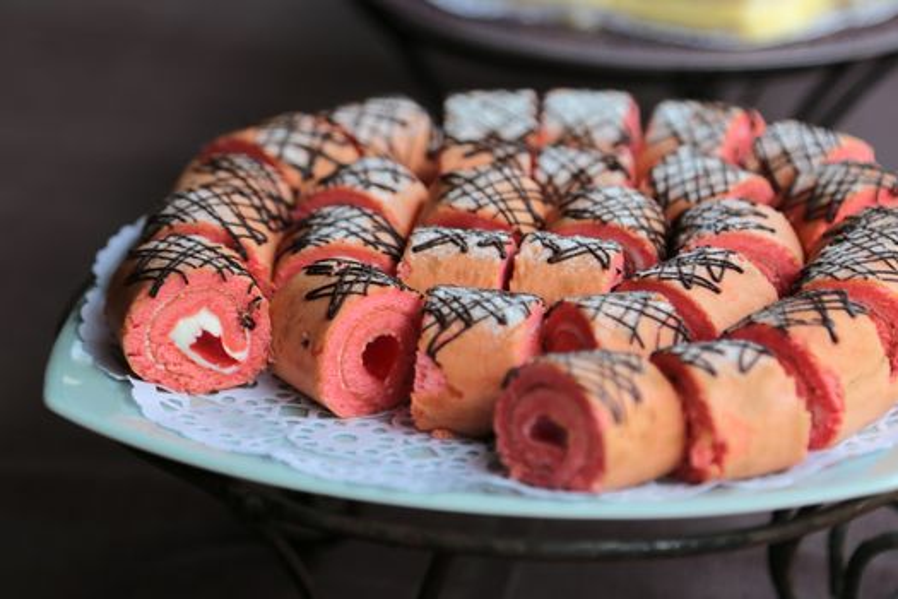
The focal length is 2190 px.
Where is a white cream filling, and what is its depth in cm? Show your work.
Pixel: (195, 331)
Endpoints: (177, 324), (243, 360)
Span in pixels = sqrt((243 - 177)^2 + (360 - 324)^2) = 75 px
Actual span: about 2.6 cm
Distance from the camera = focal length * actual span / span in pixels = 2190 * 2.6 / 75 = 75.9 cm
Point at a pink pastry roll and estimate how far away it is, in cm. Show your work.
Pixel: (589, 421)
Endpoints: (496, 421), (683, 421)
Span in pixels = 683 - 496 = 187 px
Actual span: about 5.8 cm
Distance from the camera = focal length * actual span / span in pixels = 2190 * 5.8 / 187 = 67.9 cm
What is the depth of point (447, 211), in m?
0.818
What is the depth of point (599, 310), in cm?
71.9
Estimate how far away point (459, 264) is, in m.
0.768
